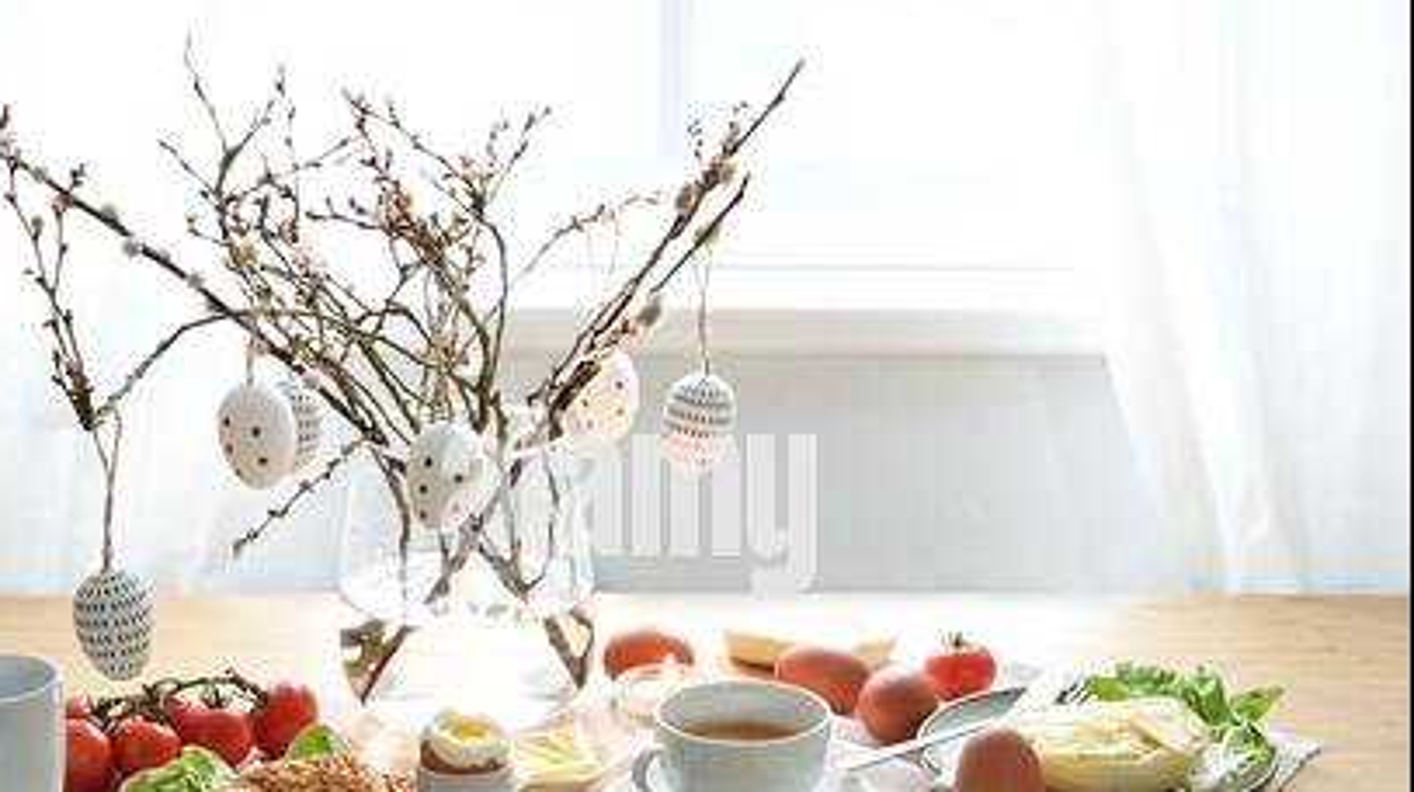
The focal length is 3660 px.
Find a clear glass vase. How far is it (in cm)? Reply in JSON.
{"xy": [470, 599], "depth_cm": 211.1}
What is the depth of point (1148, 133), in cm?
264.9
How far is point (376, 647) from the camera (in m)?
2.128
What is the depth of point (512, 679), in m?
2.132
